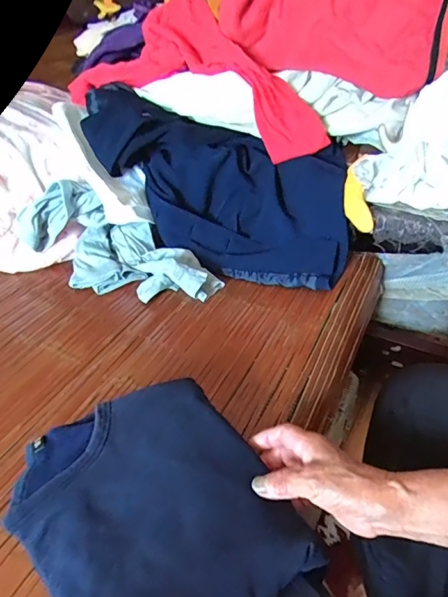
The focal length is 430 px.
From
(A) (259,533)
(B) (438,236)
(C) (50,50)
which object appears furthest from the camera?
(C) (50,50)

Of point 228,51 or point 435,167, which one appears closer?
point 435,167

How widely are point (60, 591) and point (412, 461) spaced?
1.175 ft

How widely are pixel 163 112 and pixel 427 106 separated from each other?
0.44 m

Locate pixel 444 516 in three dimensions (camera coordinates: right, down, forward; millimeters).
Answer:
(178, 176, 348)

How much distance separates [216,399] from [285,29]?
635 mm

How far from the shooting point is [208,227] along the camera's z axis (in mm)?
774

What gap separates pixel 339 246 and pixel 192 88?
1.229ft

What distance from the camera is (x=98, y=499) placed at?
41.1 cm

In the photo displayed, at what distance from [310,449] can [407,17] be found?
2.211 feet

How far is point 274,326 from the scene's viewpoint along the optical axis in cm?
63.4

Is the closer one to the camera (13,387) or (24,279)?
(13,387)

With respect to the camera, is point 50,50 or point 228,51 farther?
point 50,50

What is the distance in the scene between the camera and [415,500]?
35.0 cm

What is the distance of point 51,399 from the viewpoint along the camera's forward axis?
56.2 cm

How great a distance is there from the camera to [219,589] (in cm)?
35.2

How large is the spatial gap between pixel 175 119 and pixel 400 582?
766mm

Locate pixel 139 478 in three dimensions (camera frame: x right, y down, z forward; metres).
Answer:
(-0.082, 0.176, 0.422)

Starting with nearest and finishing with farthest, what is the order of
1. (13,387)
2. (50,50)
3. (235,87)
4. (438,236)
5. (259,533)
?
(259,533) → (13,387) → (438,236) → (235,87) → (50,50)

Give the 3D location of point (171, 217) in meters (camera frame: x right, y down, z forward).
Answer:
(-0.094, -0.144, 0.766)

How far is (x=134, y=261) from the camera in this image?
76.0 centimetres

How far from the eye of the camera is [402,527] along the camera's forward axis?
0.36 m

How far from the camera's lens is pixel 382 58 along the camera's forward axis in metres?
0.70
